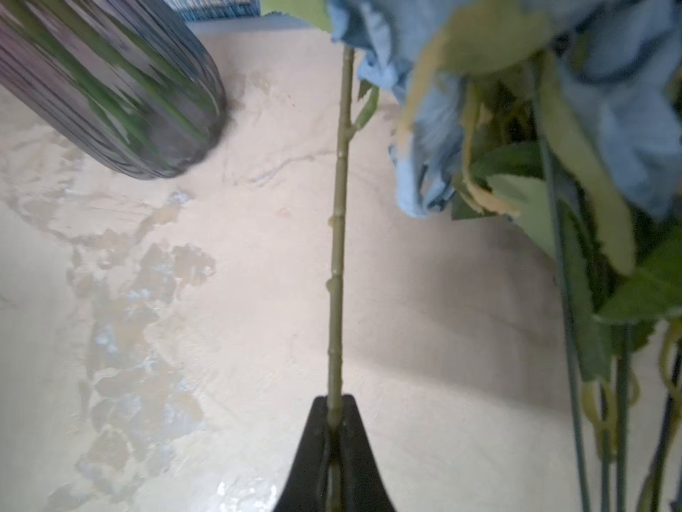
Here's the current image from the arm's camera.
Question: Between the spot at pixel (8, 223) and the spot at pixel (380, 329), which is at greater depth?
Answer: the spot at pixel (8, 223)

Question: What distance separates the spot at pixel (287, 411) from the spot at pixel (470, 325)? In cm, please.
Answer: ~10.7 cm

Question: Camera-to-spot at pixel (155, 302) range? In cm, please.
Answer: ~19.2 cm

